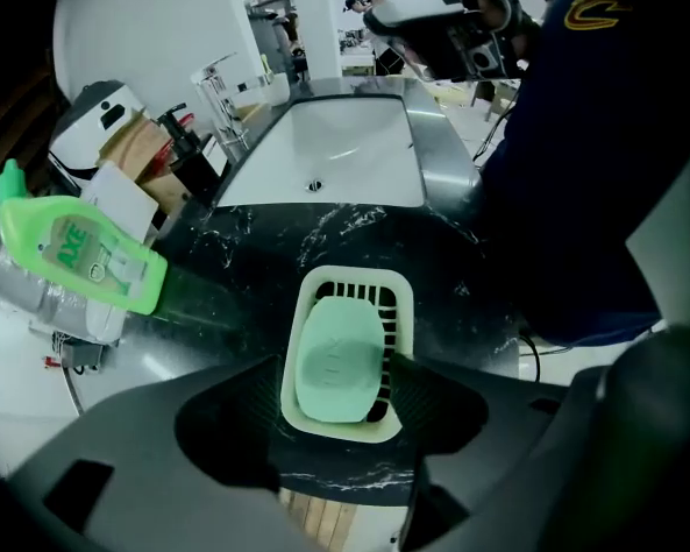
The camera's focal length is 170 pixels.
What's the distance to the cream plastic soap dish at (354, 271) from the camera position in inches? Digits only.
5.5
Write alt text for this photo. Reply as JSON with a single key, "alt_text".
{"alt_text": "A gripper's two jaws on either side of a cream dish holding a pale green bar of soap, on a dark marbled counter with a white sink behind and a bright green bottle to the left."}
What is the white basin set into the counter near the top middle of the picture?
It is a sink.
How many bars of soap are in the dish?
Just one.
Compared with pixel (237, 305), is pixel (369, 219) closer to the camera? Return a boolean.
False
